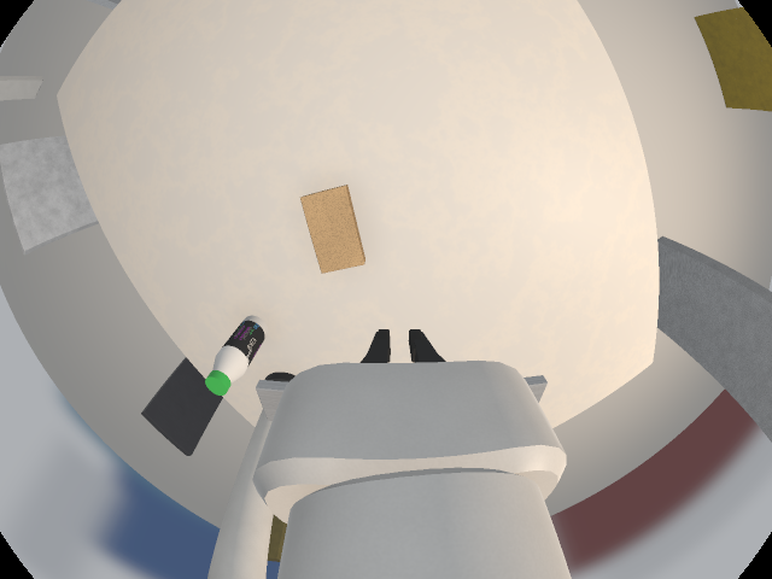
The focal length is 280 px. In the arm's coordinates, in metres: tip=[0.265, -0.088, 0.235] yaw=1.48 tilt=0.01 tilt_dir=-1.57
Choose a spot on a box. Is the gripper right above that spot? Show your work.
Box: at (333, 229)
Spot straight below the gripper: (390, 240)
Gap right in the image ~ -0.067 m
Gap up in the image ~ 0.019 m
Image right, in the arm's axes = (cos(yaw), sin(yaw)) = (cos(1.48), sin(1.48)) = (0.091, 0.996)
Image up, in the arm's axes = (-sin(yaw), cos(yaw)) = (-0.996, 0.091)
Move = gap right * image right + gap up * image up = -0.067 * (0.091, 0.996) + 0.019 * (-0.996, 0.091) = (-0.025, -0.065) m
Target = tip + move = (0.265, -0.088) + (-0.025, -0.065) = (0.240, -0.153) m
Length of the move = sqrt((-0.025)**2 + (-0.065)**2) = 0.070 m
Lined up (within 0.02 m)? 0.070 >= 0.02, so no
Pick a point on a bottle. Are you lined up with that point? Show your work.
Bottle: at (237, 355)
Spot straight below the gripper: (390, 240)
Gap right in the image ~ -0.190 m
Gap up in the image ~ -0.117 m
Image right, in the arm's axes = (cos(yaw), sin(yaw)) = (cos(1.48), sin(1.48)) = (0.091, 0.996)
Image up, in the arm's axes = (-sin(yaw), cos(yaw)) = (-0.996, 0.091)
Move = gap right * image right + gap up * image up = -0.190 * (0.091, 0.996) + (-0.117) * (-0.996, 0.091) = (0.099, -0.200) m
Target = tip + move = (0.265, -0.088) + (0.099, -0.200) = (0.364, -0.288) m
Length of the move = sqrt(0.099**2 + (-0.200)**2) = 0.223 m
Lined up (within 0.02 m)? 0.223 >= 0.02, so no
